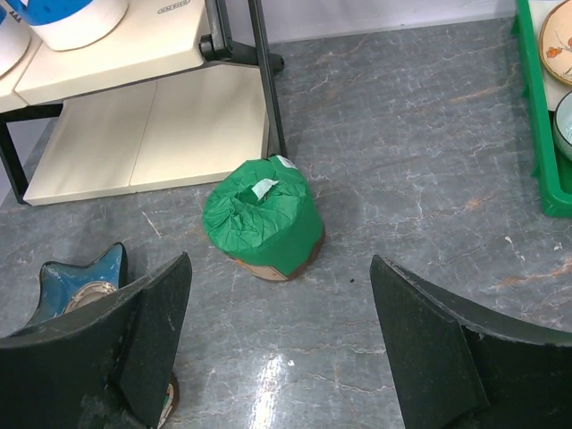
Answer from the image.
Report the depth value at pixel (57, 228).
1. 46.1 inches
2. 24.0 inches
2
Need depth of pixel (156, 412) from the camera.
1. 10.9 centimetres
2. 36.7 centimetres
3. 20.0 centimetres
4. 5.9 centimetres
1
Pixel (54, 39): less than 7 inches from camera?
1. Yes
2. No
2
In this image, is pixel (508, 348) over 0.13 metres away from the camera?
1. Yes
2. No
2
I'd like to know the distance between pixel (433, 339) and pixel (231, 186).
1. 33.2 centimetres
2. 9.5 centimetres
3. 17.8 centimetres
1
